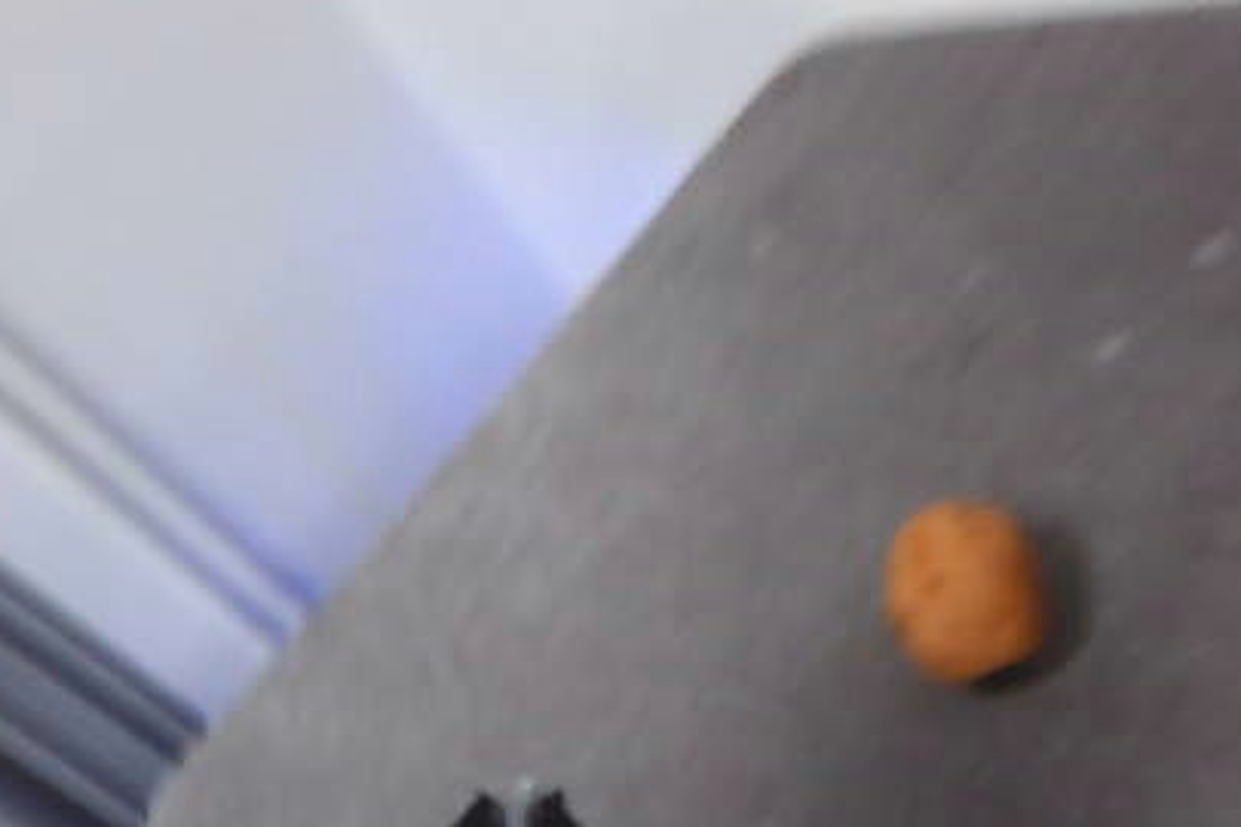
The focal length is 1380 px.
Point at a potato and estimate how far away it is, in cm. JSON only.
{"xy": [963, 571], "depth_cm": 56.6}
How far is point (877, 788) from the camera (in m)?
0.588
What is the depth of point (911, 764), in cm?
58.7
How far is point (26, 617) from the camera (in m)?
1.437
